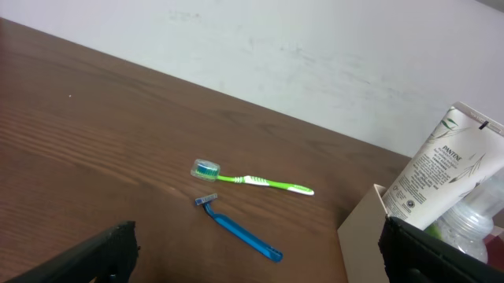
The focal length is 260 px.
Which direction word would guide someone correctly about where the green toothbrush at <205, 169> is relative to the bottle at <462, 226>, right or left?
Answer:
Left
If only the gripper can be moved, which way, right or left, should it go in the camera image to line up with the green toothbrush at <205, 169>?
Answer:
Left
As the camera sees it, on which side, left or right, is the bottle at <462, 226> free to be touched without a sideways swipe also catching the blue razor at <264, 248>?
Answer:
Right
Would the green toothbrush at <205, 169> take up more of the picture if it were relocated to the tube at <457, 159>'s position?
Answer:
Yes
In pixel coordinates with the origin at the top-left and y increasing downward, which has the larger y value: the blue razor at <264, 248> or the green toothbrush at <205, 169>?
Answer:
The blue razor
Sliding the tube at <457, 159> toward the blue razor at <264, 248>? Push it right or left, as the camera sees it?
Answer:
Left
